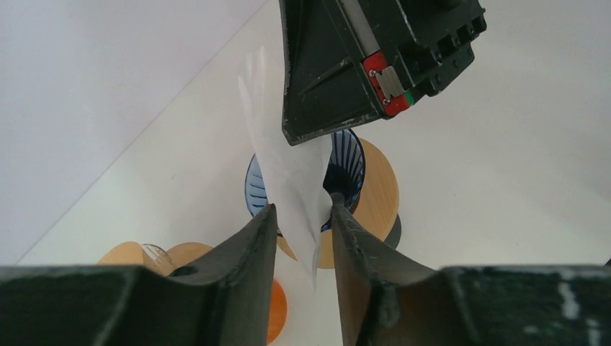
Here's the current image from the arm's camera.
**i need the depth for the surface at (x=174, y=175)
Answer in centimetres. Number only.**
57.8

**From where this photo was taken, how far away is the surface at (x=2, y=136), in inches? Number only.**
20.8

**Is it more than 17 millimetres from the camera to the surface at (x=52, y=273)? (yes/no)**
Yes.

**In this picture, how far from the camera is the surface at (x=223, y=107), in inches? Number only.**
23.5

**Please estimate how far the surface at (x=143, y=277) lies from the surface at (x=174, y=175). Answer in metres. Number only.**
0.585

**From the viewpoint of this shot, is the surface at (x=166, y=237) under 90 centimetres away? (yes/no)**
Yes.

